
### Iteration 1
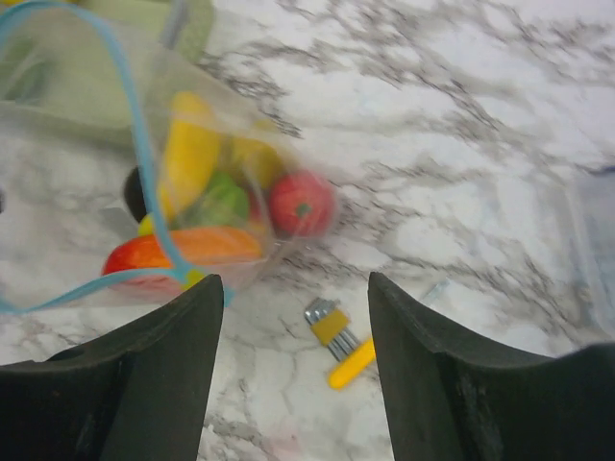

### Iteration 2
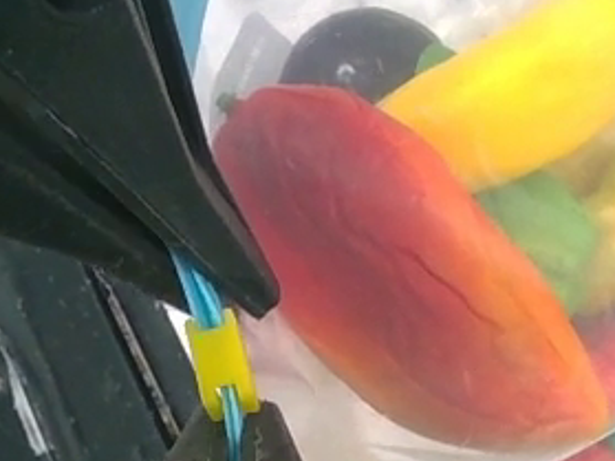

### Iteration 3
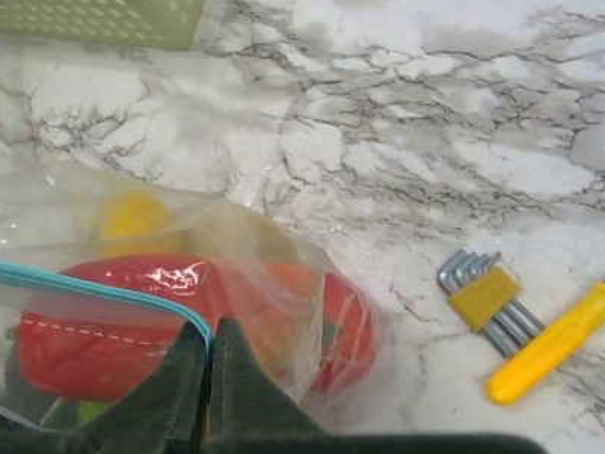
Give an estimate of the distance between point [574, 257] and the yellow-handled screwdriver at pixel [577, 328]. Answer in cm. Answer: ~4.2 centimetres
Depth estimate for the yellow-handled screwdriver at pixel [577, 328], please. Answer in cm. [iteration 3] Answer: ~31.0 centimetres
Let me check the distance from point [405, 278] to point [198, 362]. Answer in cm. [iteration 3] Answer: ~25.6 centimetres
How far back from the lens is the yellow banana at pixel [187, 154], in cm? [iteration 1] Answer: ~27.2 centimetres
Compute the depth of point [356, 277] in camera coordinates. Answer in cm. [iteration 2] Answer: ~19.5 centimetres
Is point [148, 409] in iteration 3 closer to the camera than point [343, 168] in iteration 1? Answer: yes
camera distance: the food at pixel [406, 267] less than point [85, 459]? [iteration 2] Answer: yes
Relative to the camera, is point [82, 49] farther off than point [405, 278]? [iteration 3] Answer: yes
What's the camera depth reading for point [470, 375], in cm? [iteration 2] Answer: ~19.5 centimetres
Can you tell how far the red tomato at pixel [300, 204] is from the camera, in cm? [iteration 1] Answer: ~32.6 centimetres
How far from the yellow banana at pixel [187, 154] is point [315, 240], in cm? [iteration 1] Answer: ~15.9 centimetres
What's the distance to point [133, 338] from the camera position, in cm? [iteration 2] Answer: ~42.6 centimetres
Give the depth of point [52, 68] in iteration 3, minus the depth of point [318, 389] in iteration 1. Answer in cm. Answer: 10.2 centimetres
